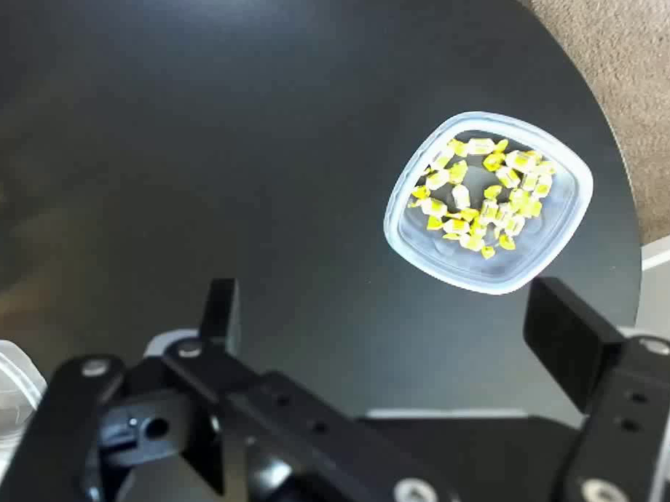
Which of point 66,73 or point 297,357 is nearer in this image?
point 66,73

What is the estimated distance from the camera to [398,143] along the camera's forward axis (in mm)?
569

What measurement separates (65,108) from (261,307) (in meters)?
0.33

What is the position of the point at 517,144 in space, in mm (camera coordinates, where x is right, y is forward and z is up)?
(181, 554, 107)

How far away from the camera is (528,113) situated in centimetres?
54.9

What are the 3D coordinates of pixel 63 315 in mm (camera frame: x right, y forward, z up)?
(-370, 699, -88)

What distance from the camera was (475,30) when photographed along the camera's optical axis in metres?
0.52

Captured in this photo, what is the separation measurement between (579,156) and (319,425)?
21.81 inches

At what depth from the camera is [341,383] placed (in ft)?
2.39

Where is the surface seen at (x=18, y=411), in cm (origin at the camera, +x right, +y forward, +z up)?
(-46.7, 75.1, -23.8)

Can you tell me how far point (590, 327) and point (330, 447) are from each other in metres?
0.08

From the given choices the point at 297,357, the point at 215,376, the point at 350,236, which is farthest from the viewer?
the point at 297,357

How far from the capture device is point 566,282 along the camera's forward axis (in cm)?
63.6

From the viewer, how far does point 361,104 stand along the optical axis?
552 mm

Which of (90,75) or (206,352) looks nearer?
(206,352)

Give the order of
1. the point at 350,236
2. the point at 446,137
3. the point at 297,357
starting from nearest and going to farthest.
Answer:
the point at 446,137 → the point at 350,236 → the point at 297,357

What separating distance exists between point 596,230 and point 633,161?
2.919 ft

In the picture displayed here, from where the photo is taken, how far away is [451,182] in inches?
22.66

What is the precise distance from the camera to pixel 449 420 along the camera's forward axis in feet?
0.33

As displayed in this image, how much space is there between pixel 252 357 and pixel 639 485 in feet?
2.20

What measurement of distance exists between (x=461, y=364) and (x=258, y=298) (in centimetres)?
27.2

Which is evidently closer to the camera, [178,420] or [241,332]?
[178,420]

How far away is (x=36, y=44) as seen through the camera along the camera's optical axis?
53.6cm
